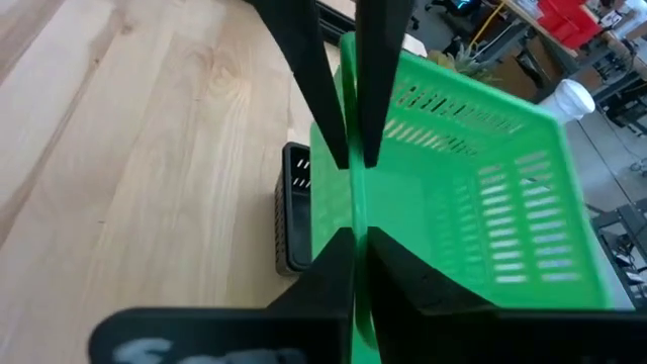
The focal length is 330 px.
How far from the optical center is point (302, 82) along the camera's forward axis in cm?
9.6

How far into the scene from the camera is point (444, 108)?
17.4 cm

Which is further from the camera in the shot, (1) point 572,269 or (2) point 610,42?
(2) point 610,42

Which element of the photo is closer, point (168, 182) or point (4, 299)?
point (4, 299)

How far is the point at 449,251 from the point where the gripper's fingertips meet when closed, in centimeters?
12.3

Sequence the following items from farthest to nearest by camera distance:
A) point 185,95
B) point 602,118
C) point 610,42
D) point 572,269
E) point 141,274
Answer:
point 602,118 > point 610,42 > point 185,95 > point 141,274 > point 572,269

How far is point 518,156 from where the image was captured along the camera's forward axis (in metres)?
0.20

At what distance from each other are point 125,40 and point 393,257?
358 millimetres

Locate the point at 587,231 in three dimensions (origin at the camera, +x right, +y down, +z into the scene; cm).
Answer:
(13.6, 2.4, 16.8)

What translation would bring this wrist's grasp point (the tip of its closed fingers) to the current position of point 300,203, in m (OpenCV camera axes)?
(-0.035, 0.001, 0.213)

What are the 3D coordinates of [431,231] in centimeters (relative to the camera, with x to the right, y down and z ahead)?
(6.7, 3.0, 20.8)

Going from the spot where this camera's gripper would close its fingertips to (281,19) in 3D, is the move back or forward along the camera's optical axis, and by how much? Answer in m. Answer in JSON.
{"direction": "back", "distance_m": 0.023}

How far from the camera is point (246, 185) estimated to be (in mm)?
307

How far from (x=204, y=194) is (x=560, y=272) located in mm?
256

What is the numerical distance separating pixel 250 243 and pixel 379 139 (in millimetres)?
203

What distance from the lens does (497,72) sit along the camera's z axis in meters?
3.26

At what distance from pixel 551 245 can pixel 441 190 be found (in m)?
0.07

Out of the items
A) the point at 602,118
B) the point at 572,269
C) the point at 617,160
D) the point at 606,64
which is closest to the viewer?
the point at 572,269

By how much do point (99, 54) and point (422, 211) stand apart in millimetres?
315

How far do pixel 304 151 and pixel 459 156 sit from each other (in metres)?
0.13

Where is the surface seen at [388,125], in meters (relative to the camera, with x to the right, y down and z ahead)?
(0.035, -0.032, 0.181)

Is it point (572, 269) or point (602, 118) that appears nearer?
point (572, 269)

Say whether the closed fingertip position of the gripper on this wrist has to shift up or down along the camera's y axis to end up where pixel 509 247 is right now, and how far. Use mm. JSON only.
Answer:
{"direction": "down", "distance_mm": 20}

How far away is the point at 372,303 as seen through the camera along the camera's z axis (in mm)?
90

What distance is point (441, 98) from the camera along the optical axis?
0.17 m

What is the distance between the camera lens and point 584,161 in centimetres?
344.9

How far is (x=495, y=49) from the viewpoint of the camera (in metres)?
2.81
